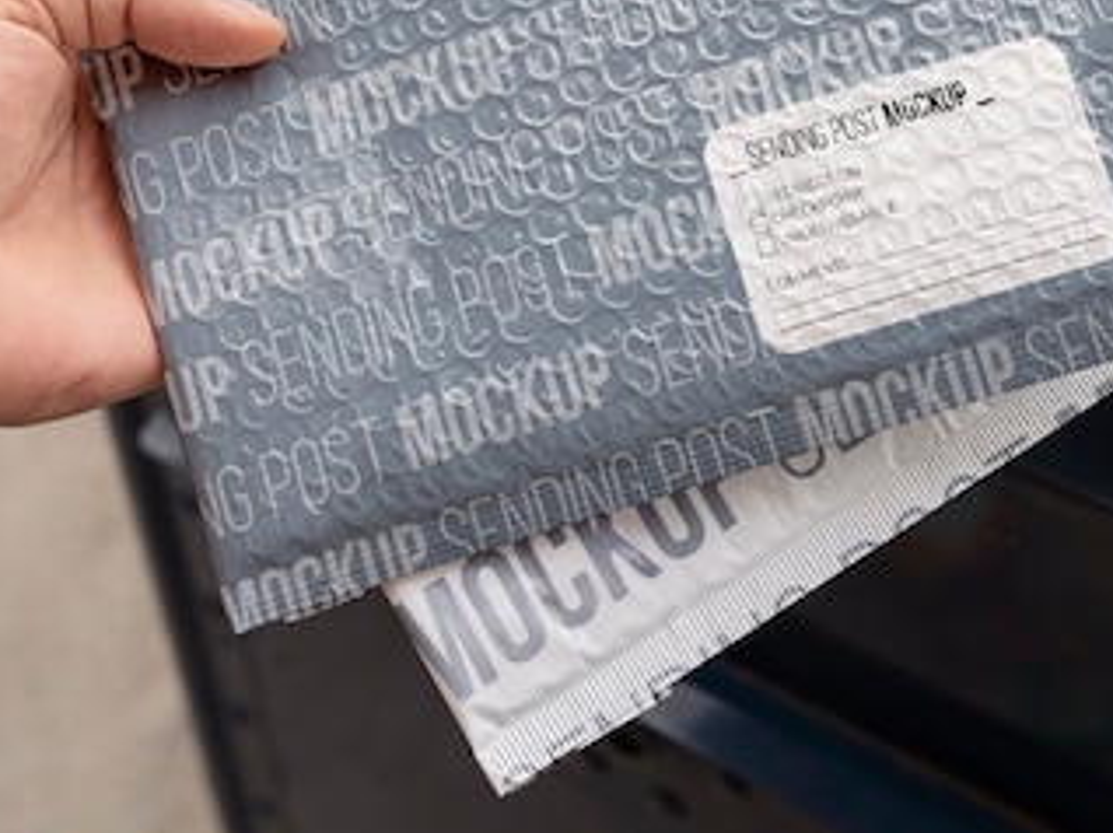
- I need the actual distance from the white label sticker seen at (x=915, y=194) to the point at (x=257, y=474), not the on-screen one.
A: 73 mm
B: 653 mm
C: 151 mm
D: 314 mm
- C: 151 mm
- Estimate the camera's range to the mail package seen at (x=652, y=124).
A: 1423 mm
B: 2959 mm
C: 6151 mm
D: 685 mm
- D: 685 mm
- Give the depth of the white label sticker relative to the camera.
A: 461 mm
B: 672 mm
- B: 672 mm
